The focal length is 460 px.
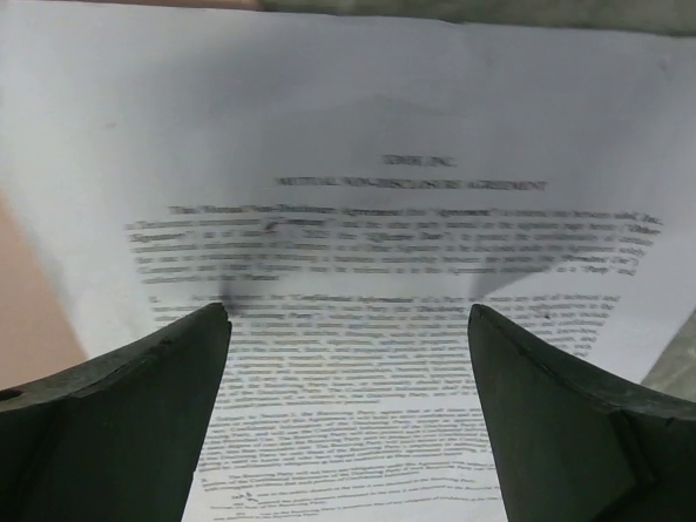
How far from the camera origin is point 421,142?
125mm

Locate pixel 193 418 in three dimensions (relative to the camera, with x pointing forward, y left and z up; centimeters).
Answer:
(12.0, 4.0, -4.1)

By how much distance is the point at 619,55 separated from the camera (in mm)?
113

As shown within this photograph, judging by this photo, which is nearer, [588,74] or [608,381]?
[608,381]

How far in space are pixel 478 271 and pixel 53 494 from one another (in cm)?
12.6

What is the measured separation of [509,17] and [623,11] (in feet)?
0.09

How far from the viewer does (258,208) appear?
0.13 meters

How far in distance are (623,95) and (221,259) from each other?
0.406ft

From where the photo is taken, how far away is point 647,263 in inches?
6.16

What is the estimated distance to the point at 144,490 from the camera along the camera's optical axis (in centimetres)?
9.5

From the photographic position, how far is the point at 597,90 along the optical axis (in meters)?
0.12

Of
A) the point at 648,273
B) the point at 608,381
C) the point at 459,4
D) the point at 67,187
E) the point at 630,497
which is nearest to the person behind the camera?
the point at 630,497

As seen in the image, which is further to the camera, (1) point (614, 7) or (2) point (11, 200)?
(2) point (11, 200)

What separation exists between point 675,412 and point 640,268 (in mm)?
112

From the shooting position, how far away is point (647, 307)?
17.1cm

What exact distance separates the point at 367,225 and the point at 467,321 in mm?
58

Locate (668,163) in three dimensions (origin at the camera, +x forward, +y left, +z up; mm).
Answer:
(132, -95, 29)

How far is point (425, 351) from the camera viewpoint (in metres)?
0.18

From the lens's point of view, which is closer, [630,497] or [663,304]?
[630,497]

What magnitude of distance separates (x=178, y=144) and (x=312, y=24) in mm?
46

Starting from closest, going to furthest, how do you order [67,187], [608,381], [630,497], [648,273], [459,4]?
[630,497] < [608,381] < [459,4] < [67,187] < [648,273]

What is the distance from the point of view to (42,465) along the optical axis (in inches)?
2.59

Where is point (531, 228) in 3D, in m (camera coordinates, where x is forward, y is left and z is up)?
(0.144, -0.058, 0.010)
